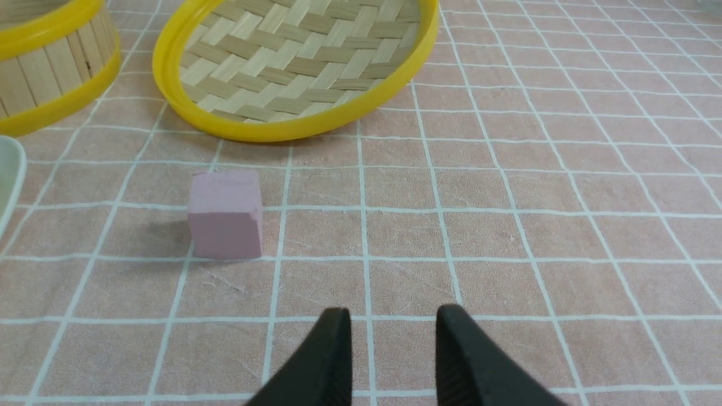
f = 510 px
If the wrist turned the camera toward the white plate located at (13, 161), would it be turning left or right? left
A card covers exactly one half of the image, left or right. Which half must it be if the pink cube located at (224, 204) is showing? right
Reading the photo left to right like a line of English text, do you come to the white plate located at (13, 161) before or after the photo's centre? before
